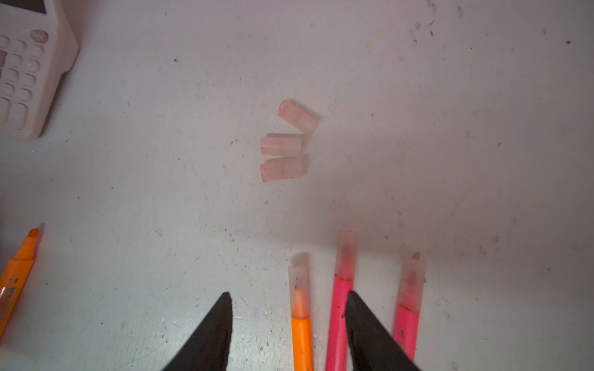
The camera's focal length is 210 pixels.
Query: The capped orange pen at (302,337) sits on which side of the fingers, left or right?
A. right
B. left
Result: A
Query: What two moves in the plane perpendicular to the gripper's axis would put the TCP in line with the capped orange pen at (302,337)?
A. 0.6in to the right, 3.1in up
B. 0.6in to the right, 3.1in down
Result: B
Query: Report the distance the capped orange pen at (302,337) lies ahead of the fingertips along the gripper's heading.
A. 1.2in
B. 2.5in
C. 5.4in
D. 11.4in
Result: A
